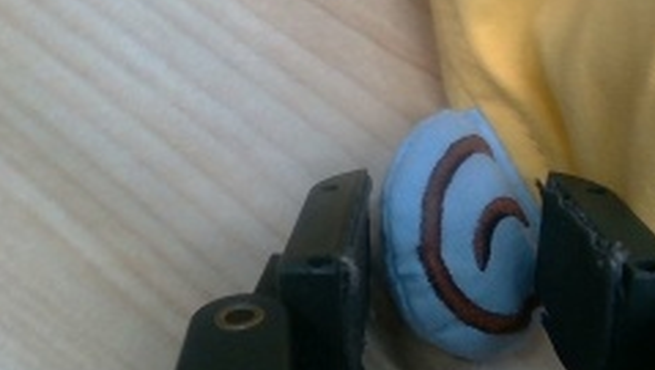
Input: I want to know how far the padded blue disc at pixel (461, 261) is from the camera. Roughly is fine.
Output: approx. 0.10 metres
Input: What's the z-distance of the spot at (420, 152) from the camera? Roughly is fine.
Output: approx. 0.11 metres
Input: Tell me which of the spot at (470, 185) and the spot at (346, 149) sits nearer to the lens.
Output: the spot at (470, 185)
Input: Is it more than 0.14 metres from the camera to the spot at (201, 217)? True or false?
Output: false
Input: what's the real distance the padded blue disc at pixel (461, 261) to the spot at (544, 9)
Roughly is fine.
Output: approx. 0.06 metres
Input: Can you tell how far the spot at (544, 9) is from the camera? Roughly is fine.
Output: approx. 0.12 metres
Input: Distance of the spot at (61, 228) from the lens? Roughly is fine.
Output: approx. 0.11 metres
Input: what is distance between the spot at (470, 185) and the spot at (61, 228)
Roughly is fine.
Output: approx. 0.07 metres
